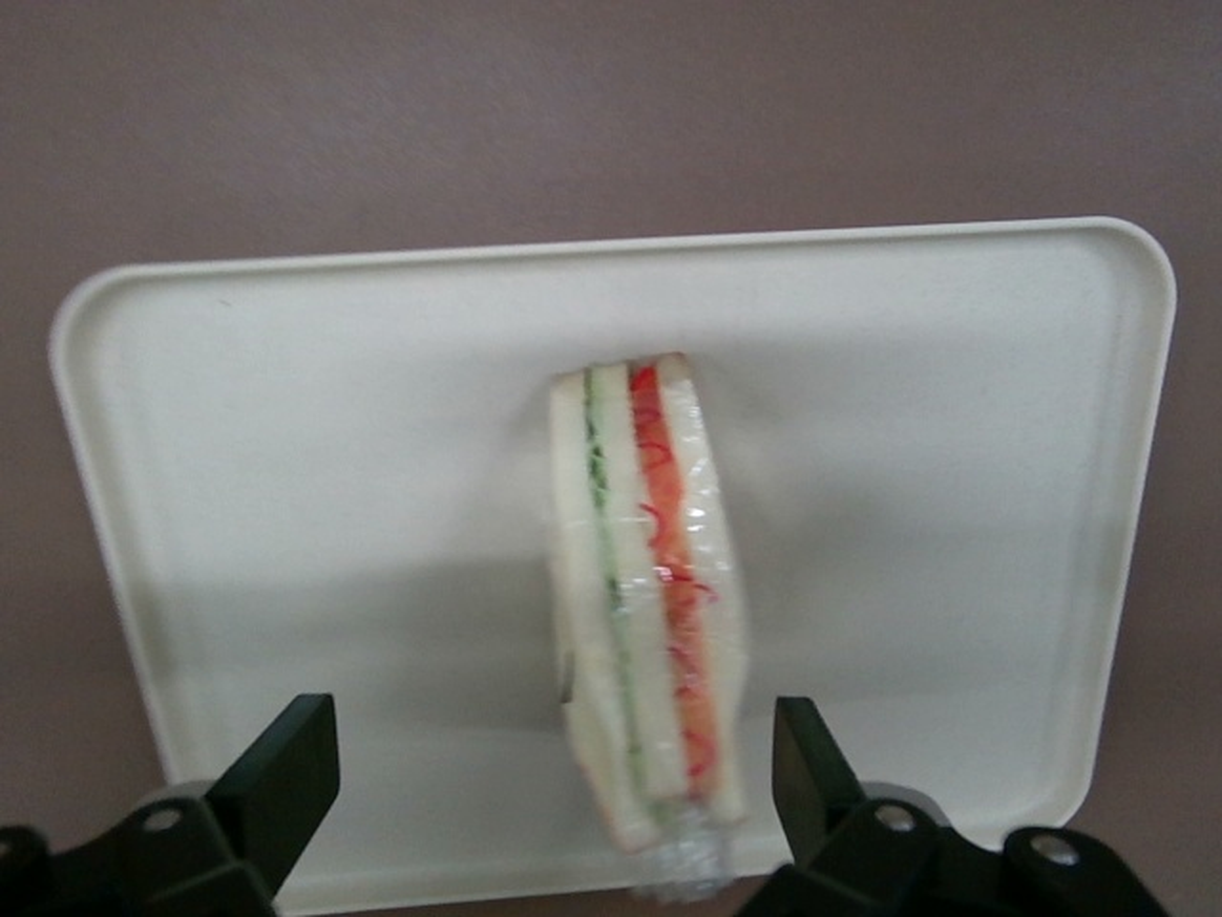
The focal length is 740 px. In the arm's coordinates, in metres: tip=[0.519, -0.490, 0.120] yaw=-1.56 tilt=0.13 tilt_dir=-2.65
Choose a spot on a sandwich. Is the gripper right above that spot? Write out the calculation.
Sandwich: at (644, 608)
Spot straight below the gripper: (562, 614)
Error right in the image ≈ 0.023 m
Error up in the image ≈ 0.003 m
Image right, in the arm's axes = (cos(yaw), sin(yaw)) = (cos(-1.56), sin(-1.56)) = (0.011, -1.000)
Image up, in the arm's axes = (-sin(yaw), cos(yaw)) = (1.000, 0.011)
Move = error right × image right + error up × image up = 0.023 × (0.011, -1.000) + 0.003 × (1.000, 0.011) = (0.003, -0.023) m
New position = tip + move = (0.519, -0.490) + (0.003, -0.023) = (0.522, -0.513) m
Distance to move = √(0.003² + (-0.023)²) = 0.023 m
Lined up (within 0.02 m)? 0.023 ≥ 0.02, so no
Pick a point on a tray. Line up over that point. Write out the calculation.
Tray: at (287, 497)
Spot straight below the gripper: (562, 614)
Error right in the image ≈ -0.098 m
Error up in the image ≈ 0.014 m
Image right, in the arm's axes = (cos(yaw), sin(yaw)) = (cos(-1.56), sin(-1.56)) = (0.011, -1.000)
Image up, in the arm's axes = (-sin(yaw), cos(yaw)) = (1.000, 0.011)
Move = error right × image right + error up × image up = -0.098 × (0.011, -1.000) + 0.014 × (1.000, 0.011) = (0.013, 0.098) m
New position = tip + move = (0.519, -0.490) + (0.013, 0.098) = (0.532, -0.392) m
Distance to move = √(0.013² + 0.098²) = 0.099 m
Lined up before the move (within 0.02 m)? 0.099 ≥ 0.02, so no
